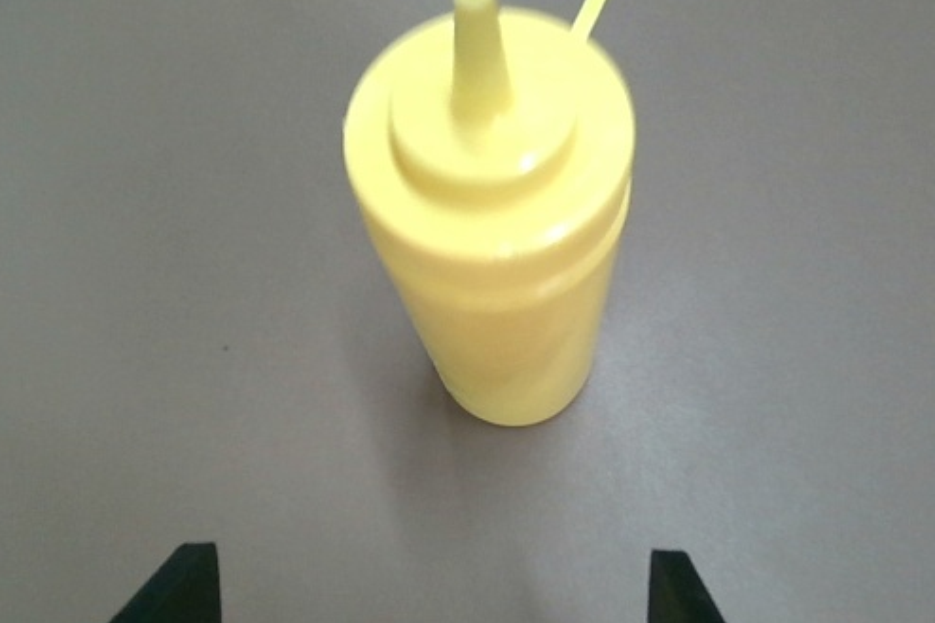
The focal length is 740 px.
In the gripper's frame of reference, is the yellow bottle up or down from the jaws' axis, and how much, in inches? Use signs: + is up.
+3.7
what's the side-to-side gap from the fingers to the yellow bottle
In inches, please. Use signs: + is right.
+0.4
